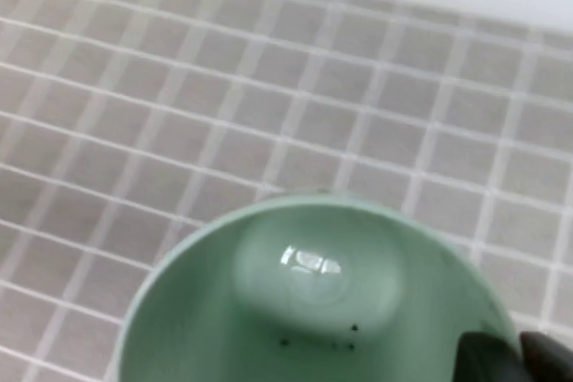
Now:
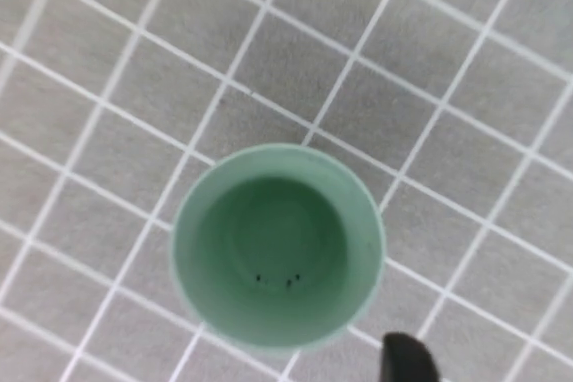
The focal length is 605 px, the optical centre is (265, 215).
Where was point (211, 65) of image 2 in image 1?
[165, 209]
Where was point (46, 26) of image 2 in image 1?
[38, 204]
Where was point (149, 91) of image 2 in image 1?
[120, 236]
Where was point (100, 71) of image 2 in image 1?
[81, 228]
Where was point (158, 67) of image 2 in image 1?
[125, 217]
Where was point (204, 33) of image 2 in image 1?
[158, 187]
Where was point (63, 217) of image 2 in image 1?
[56, 347]
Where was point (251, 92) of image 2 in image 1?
[199, 222]
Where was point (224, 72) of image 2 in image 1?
[176, 212]
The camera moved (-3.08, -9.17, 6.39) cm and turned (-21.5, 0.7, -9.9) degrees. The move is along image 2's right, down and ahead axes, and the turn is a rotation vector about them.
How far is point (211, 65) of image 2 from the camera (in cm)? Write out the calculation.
Same point in image 1: (165, 209)
Lens distortion: small
With the camera's turn undone = (165, 209) rotated by (21.5, -0.7, 9.9) degrees = (172, -50)
Disparity in y = -50 - 65 = -115 px
Pixels from centre = -50 - 215 = -265 px
Depth = (focal length · move down - pixels from centre · move ahead) / disparity = (605 · (-9.17) - (-265) · 6.39) / (-115) = (-5547.85 - (-1693.35)) / (-115) = -3854.5 / (-115) = 33.5 cm
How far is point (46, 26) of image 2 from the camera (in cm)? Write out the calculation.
Same point in image 1: (38, 204)
Lens distortion: small
With the camera's turn undone = (38, 204) rotated by (21.5, -0.7, 9.9) degrees = (34, -81)
Disparity in y = -81 - 26 = -107 px
Pixels from centre = -81 - 215 = -296 px
Depth = (focal length · move down - pixels from centre · move ahead) / disparity = (605 · (-9.17) - (-296) · 6.39) / (-107) = (-5547.85 - (-1891.44)) / (-107) = -3656.41 / (-107) = 34.2 cm
